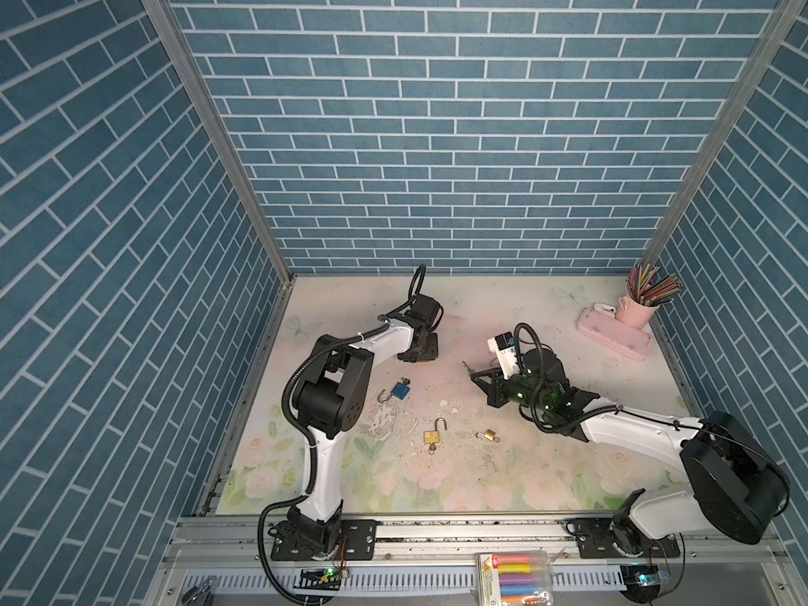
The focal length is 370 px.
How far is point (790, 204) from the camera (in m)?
0.730
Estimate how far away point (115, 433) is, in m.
0.625
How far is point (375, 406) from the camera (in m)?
0.940
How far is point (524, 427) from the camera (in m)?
0.908
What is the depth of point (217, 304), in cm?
89.9
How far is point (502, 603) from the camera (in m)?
0.671
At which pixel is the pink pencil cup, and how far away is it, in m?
(639, 316), 1.059 m
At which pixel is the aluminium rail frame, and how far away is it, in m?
(412, 562), 0.734 m
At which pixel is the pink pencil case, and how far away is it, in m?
(606, 329), 1.080 m
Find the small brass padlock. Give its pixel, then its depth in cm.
(490, 435), 89.2 cm
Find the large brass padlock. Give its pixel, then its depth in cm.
(430, 437), 89.0 cm
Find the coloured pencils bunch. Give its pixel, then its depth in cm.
(645, 284), 105.2 cm
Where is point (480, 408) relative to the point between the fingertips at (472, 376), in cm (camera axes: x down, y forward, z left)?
9.9, 9.6, -2.5
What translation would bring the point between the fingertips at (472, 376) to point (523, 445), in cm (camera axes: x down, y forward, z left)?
17.0, 3.6, -12.3
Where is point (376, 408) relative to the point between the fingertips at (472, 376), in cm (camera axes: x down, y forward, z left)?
9.8, 9.5, 23.6
